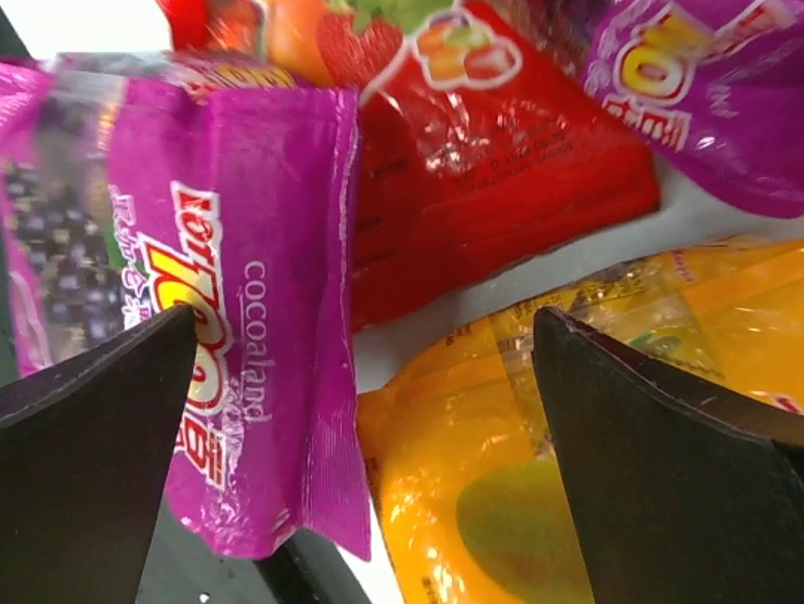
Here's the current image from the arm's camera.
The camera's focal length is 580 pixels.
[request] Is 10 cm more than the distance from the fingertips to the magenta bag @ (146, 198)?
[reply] Yes
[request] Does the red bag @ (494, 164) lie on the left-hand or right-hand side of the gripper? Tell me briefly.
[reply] Right.
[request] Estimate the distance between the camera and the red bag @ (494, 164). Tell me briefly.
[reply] Somewhere near 16.9 cm.
